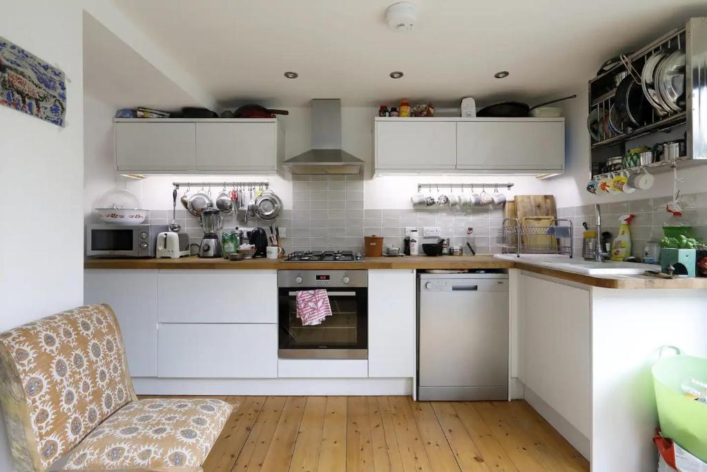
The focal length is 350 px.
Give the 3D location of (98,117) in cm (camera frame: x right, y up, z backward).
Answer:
(-196, 91, -271)

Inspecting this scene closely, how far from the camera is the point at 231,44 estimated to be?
6.86 ft

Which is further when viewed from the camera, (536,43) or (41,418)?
(536,43)

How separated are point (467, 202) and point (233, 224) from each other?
205 cm

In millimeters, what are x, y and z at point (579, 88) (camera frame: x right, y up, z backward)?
(1702, 1112, -2654)

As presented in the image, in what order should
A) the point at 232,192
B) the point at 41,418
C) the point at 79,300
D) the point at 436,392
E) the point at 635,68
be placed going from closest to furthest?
the point at 41,418 < the point at 79,300 < the point at 635,68 < the point at 436,392 < the point at 232,192

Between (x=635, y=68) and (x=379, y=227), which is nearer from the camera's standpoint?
(x=635, y=68)

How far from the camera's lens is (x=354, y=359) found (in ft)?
8.00

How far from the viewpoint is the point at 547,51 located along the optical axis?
84.9 inches

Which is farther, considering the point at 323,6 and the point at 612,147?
the point at 612,147

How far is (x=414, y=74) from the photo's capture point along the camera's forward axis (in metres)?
2.47

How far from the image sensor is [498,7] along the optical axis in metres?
1.75

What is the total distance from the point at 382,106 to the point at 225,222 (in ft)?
5.46

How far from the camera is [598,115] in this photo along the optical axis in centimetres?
223

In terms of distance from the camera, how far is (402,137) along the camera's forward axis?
2.74 metres

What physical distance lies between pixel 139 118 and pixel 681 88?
3.39m

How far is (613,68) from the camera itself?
210 cm

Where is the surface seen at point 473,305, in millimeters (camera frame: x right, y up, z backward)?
(810, -467, -2385)

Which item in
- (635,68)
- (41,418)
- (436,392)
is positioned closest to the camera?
(41,418)

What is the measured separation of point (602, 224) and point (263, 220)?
2.58 m

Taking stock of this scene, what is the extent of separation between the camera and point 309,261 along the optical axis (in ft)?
8.02

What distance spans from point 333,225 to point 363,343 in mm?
1102

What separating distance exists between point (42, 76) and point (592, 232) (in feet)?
10.1
